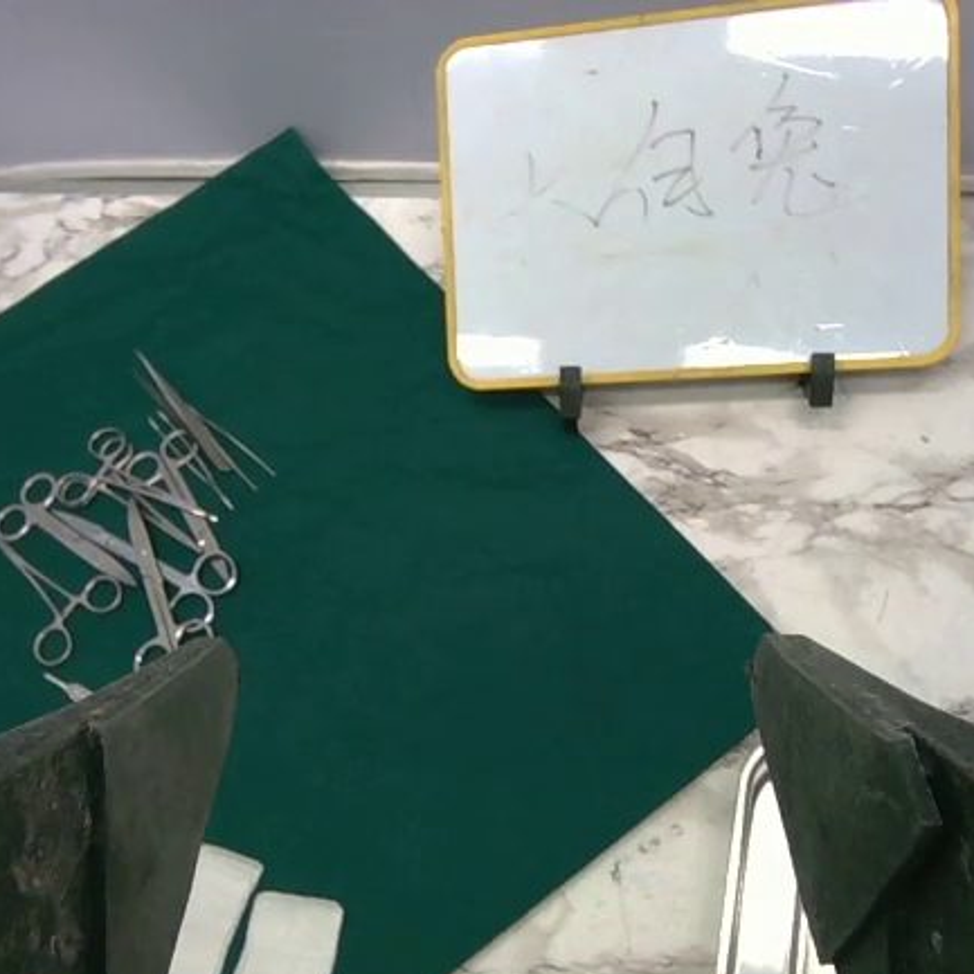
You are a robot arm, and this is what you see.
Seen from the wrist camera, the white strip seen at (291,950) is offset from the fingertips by 113 mm to the left.
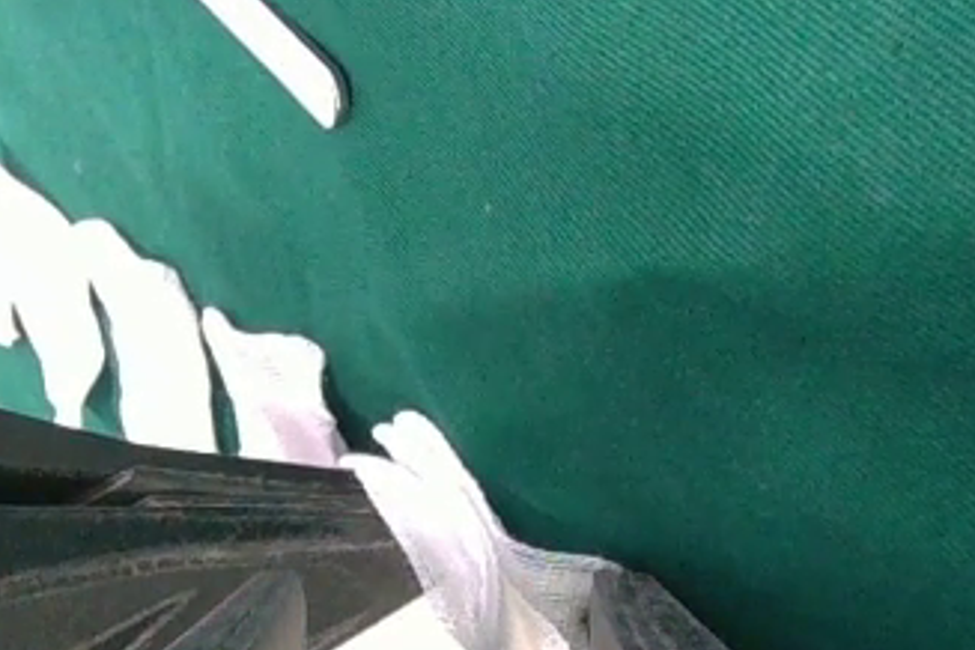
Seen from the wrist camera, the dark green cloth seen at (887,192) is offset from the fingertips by 37 mm to the right.
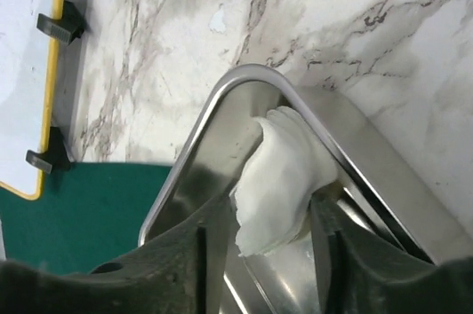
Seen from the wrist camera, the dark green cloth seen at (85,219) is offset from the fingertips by 206 mm to the left.
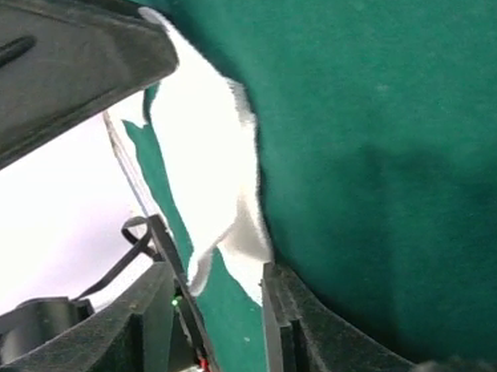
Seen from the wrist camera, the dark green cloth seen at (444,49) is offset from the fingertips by 29 mm to the right.
